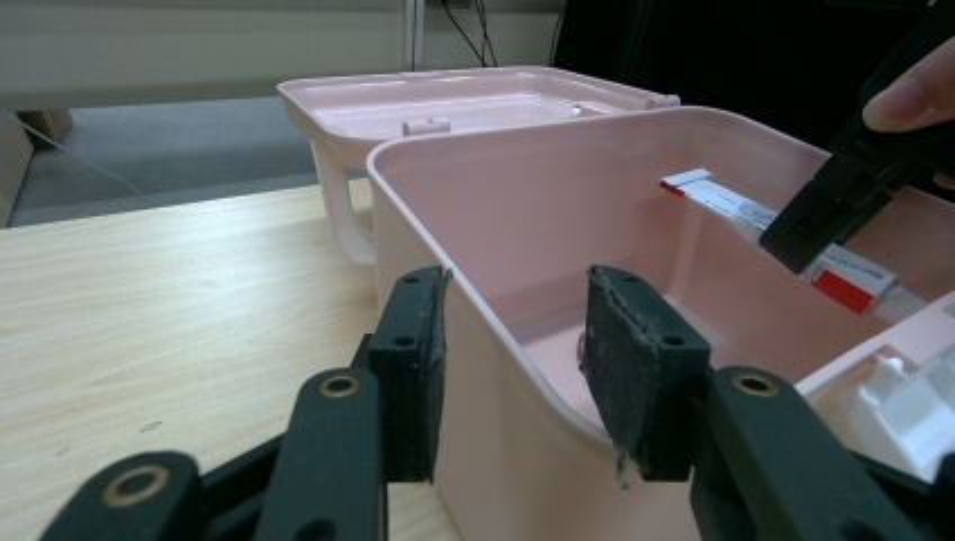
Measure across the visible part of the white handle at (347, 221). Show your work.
Actual size ≈ 7.5 cm
Opposite edges: (314, 143), (366, 265)
Size in pixels = sqrt((366 - 314)^2 + (265 - 143)^2) = 133 px
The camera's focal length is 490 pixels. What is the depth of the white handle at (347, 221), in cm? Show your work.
Distance = focal length * actual size / size in pixels = 490 * 7.5 / 133 = 27.6 cm
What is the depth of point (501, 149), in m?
0.223
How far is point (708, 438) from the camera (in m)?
0.068
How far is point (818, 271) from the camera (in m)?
0.203
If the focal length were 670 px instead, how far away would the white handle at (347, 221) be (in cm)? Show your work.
Distance = focal length * actual size / size in pixels = 670 * 7.5 / 133 = 37.8 cm
